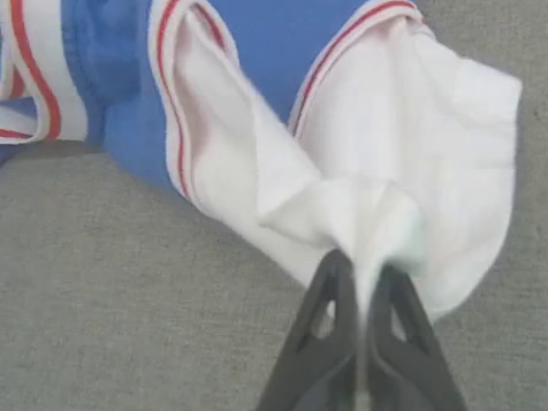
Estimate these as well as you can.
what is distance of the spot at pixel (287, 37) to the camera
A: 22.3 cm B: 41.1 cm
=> A
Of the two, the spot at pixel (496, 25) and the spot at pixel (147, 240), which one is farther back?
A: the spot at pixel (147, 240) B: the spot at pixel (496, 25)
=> A
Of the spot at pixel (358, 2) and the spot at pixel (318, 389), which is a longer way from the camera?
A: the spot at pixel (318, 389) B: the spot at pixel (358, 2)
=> B
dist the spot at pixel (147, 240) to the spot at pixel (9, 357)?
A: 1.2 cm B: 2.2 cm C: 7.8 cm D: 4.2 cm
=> C
